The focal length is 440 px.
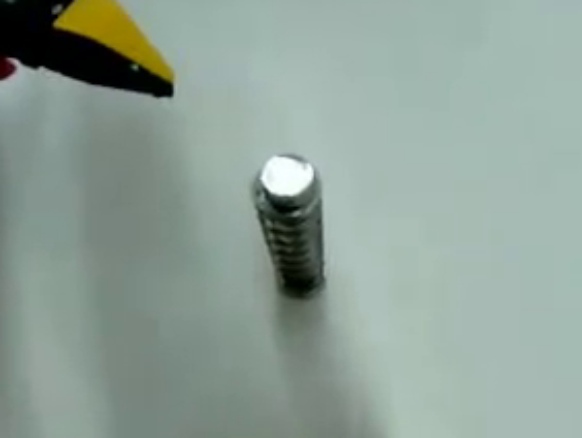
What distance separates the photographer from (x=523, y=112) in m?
0.174

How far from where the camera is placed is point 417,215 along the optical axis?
150 mm

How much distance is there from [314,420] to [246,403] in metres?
0.021

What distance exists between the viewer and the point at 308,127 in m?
0.174

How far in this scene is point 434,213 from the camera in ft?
0.492

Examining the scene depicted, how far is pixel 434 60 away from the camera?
0.630 feet

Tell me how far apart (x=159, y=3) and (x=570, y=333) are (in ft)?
0.900

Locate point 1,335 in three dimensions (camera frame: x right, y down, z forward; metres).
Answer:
(-0.117, 0.037, 0.141)

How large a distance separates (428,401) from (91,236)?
0.135 metres

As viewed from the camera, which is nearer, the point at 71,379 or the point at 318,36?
the point at 71,379

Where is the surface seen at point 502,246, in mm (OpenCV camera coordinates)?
(75, 7, 142)

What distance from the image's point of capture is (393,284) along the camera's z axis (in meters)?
0.138

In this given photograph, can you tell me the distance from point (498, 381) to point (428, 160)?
0.086 metres

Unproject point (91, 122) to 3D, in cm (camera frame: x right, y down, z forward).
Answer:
(-9.4, -5.0, 18.9)

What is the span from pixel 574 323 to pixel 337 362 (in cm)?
8.6

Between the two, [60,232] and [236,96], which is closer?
[60,232]

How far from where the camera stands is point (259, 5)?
22.4cm

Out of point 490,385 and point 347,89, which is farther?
point 347,89

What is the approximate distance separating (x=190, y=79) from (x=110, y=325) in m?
0.116

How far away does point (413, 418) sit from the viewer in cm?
11.6

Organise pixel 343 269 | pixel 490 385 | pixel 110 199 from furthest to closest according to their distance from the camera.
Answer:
1. pixel 110 199
2. pixel 343 269
3. pixel 490 385

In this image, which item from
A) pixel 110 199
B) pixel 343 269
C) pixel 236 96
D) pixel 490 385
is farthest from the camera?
pixel 236 96

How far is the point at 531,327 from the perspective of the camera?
0.126 metres
